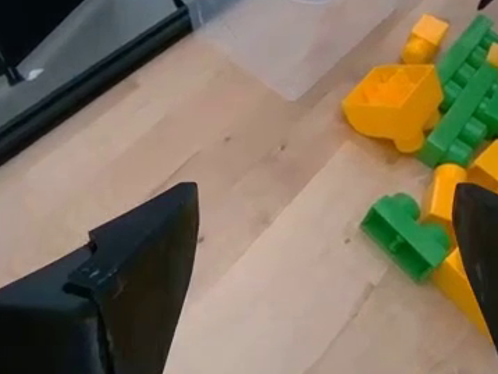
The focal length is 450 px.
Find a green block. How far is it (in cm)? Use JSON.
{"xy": [416, 245], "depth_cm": 33.0}
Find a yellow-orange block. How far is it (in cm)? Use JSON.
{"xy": [392, 103], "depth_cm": 38.4}
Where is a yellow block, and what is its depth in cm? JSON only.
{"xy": [451, 277], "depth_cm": 32.2}
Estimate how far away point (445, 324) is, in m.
0.330
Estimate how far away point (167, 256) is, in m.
0.086
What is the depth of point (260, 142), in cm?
41.4
